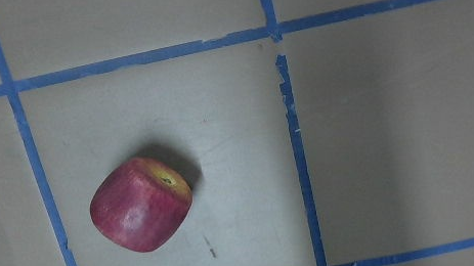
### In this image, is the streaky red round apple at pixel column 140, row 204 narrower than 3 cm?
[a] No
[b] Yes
a

